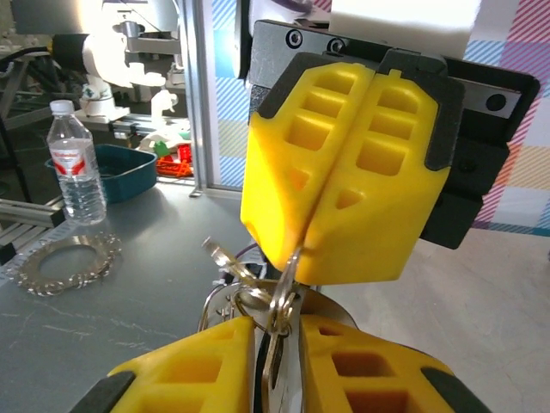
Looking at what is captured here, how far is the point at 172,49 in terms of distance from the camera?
0.768 meters

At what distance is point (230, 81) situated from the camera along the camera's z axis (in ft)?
2.274

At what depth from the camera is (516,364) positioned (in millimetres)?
409

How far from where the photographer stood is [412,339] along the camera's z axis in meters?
0.439

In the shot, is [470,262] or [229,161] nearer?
[470,262]

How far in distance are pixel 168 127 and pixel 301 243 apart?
113.5 centimetres

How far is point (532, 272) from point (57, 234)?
839mm

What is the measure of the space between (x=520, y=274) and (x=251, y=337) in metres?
0.638

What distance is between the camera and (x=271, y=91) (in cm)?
9.8

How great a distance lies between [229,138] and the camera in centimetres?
75.2

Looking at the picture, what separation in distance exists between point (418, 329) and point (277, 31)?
44.2 centimetres

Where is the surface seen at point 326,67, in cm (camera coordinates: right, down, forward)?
(1.7, -4.4, 10.5)

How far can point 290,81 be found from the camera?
4.02 inches

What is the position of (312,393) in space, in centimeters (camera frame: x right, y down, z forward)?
(0.8, 3.6, 6.5)

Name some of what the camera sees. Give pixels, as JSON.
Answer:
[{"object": "keys", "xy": [259, 297]}]

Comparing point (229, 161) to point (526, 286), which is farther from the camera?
point (229, 161)

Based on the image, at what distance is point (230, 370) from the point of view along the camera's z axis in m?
0.065

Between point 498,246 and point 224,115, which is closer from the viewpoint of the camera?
point 498,246
